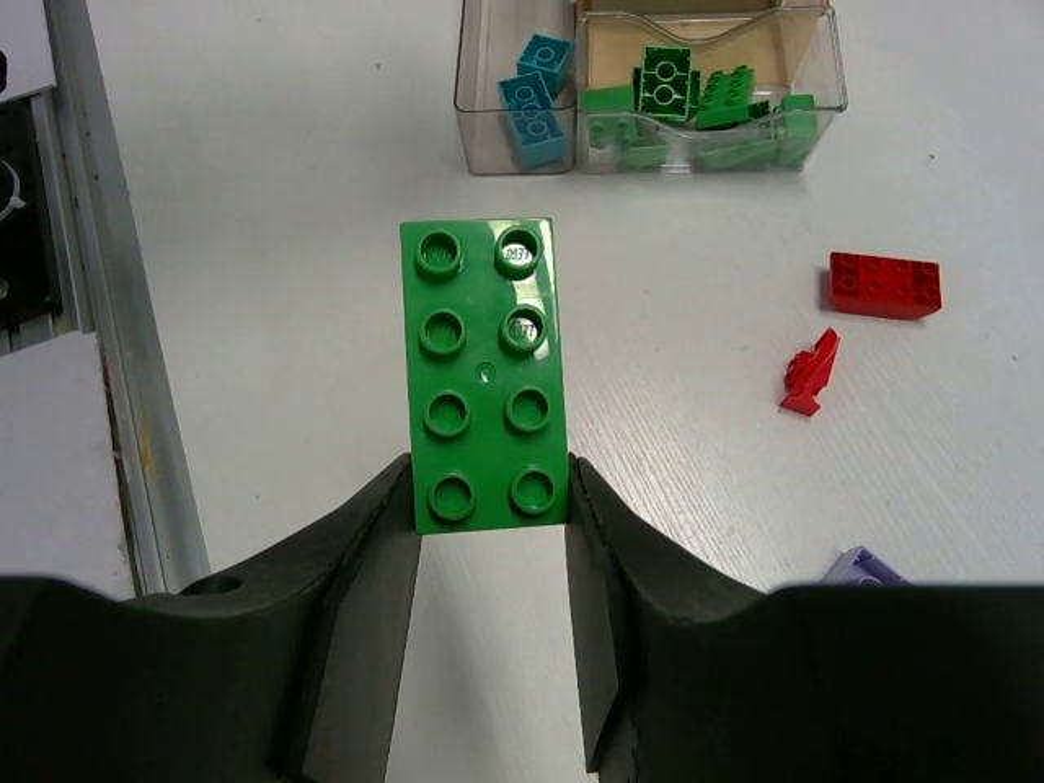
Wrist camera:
Prompt: If you moved straight from the lens to each object at the same pace, which trip, to the small red studded plastic brick located at column 901, row 289 or the long green studded plastic brick located at column 483, row 354, would be slower?
Response: the small red studded plastic brick

Prompt: Which side of the small red studded plastic brick located at column 901, row 289 do I nudge, right or left, so it ends up closer to the middle of the image?
Response: right

Prompt: To slide the small red studded plastic brick located at column 901, row 289 toward the long green studded plastic brick located at column 483, row 354, which way do I push it, right or left, from the camera's view?
Response: left

